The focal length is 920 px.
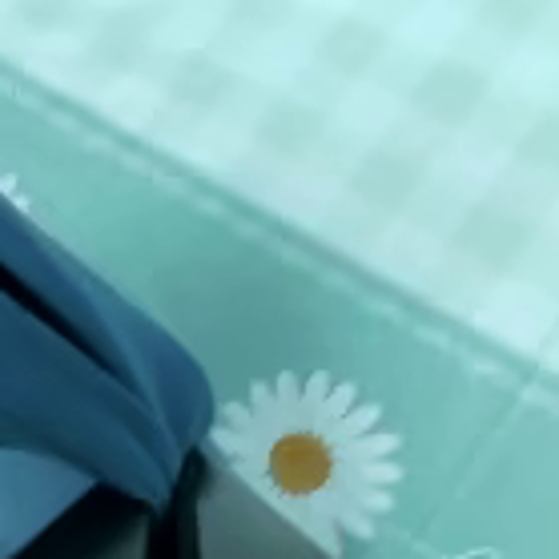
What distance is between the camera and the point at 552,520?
54.4cm

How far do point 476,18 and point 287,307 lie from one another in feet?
0.793

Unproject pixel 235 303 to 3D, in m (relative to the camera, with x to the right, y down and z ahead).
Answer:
(-0.030, 0.016, 0.616)

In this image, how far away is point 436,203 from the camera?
62.3 cm

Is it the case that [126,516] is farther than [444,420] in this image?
No

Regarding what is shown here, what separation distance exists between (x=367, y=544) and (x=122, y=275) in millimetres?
240

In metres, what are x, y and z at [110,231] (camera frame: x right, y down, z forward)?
(-0.120, -0.034, 0.647)

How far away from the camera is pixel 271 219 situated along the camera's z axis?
63.2 cm

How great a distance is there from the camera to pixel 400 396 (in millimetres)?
580

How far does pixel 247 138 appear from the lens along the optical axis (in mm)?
659

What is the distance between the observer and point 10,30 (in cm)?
71.9

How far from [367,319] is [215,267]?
0.355 feet

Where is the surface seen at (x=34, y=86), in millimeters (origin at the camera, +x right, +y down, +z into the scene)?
(-190, -150, 700)

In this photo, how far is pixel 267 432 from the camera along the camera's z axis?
586 mm

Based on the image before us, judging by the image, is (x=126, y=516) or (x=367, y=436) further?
(x=367, y=436)

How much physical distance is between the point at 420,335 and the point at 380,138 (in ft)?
0.459

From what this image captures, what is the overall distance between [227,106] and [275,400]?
0.220m

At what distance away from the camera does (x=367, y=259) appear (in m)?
0.614

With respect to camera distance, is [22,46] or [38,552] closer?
[38,552]

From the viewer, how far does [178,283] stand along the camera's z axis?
62.6 centimetres

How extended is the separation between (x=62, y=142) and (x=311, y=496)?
31.5 cm
